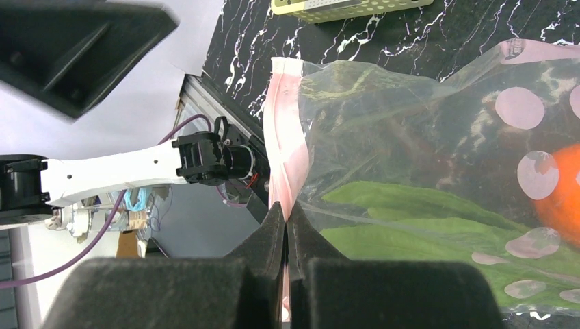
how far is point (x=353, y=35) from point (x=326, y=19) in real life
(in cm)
5.4

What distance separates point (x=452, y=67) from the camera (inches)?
13.4

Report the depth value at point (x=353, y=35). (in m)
0.427

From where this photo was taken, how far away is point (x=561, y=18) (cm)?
27.7

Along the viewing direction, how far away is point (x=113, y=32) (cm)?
15.8

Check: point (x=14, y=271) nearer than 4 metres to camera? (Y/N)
Y

